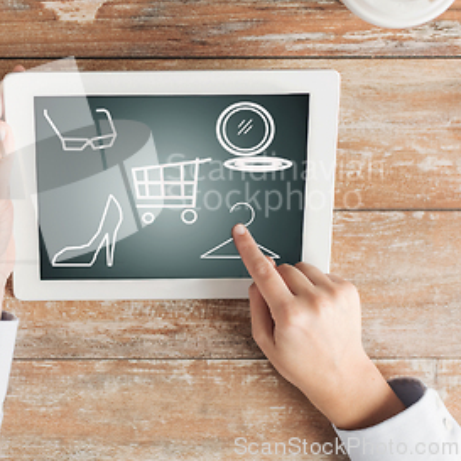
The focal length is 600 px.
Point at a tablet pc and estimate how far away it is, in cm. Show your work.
Position in the image: (166, 179)
Edges: (14, 203), (335, 152)
Apparent size = √((335 - 14)² + (203 - 152)²) = 325 px
True size ≈ 24.0 cm
Distance = focal length · true size / apparent size = 600 · 24.0 / 325 = 44.3 cm
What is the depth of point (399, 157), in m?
0.47
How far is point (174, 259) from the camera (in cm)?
45.4
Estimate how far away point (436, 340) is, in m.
0.48
